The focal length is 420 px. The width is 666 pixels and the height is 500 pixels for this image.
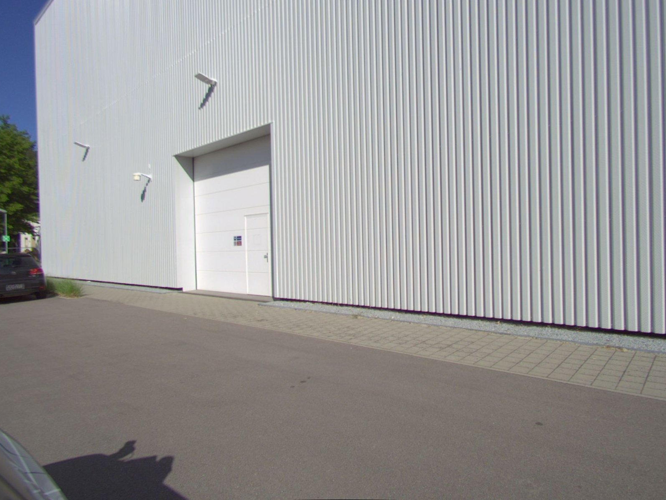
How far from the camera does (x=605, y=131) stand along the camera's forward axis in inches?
216

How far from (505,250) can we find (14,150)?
45814 millimetres

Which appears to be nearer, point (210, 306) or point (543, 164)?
point (543, 164)

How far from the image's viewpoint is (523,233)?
20.6 feet

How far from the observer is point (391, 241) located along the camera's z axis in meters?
7.90

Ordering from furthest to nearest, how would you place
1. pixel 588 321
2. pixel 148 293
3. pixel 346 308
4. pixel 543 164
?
pixel 148 293, pixel 346 308, pixel 543 164, pixel 588 321

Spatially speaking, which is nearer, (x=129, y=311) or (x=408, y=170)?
(x=408, y=170)

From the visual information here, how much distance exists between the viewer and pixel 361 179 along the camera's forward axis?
836 centimetres

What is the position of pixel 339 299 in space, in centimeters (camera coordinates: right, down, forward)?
(15, 102, 880)

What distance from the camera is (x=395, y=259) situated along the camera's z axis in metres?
7.85

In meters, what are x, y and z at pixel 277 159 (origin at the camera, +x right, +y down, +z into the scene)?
(-1.33, -2.13, 10.09)

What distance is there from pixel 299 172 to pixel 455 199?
3.97 meters

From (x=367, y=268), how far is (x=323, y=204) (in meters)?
1.79

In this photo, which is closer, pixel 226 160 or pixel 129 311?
pixel 129 311

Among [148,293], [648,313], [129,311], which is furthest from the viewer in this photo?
[148,293]

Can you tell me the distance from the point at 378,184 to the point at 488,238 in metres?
2.43

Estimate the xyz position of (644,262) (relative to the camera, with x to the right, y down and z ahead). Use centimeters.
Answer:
(403, 16, 524)

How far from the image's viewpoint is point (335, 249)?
8.89 meters

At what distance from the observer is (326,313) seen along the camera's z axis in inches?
330

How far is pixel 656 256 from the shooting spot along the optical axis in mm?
5138

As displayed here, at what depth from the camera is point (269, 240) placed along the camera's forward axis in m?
11.4

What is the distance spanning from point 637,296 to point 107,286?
17.7 meters

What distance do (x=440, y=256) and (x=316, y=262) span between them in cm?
306
